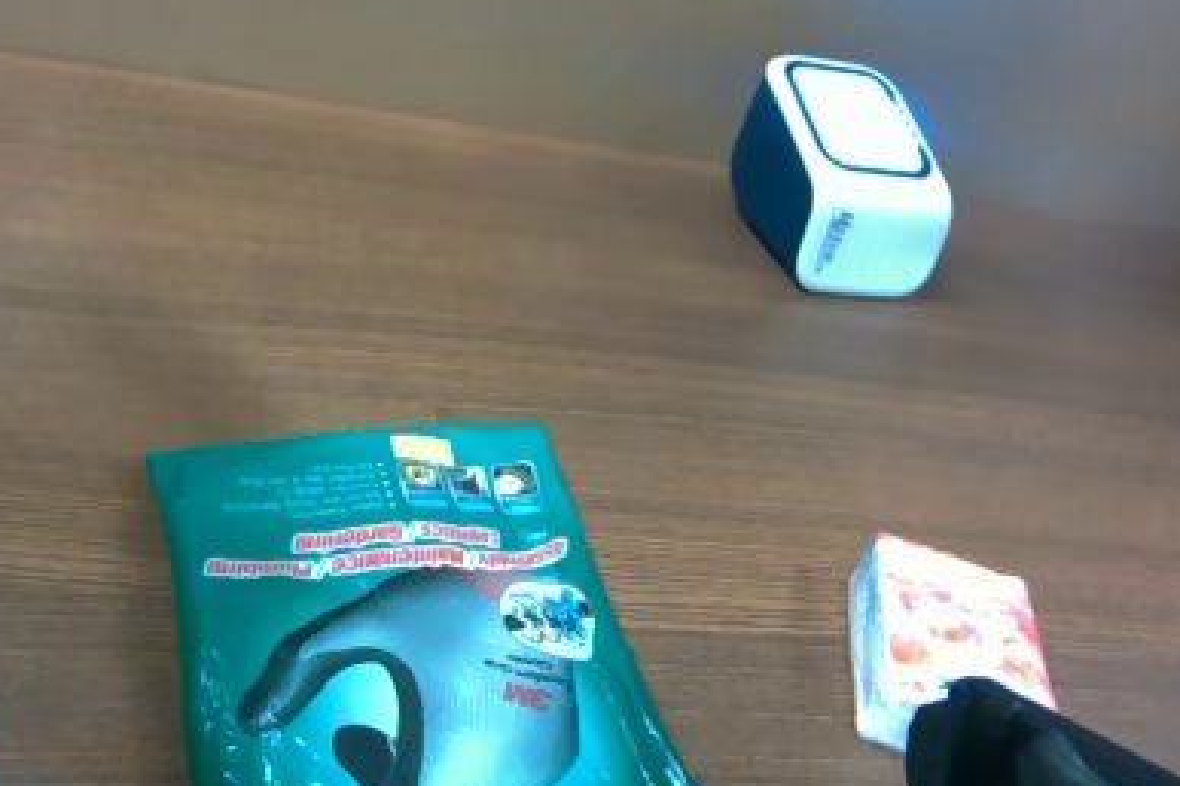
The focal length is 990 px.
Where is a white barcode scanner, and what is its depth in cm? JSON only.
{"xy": [840, 181], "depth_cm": 50.5}
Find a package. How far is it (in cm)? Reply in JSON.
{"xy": [440, 778], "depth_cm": 24.6}
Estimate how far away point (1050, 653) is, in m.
0.353
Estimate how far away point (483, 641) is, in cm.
28.4
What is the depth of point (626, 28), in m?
0.592
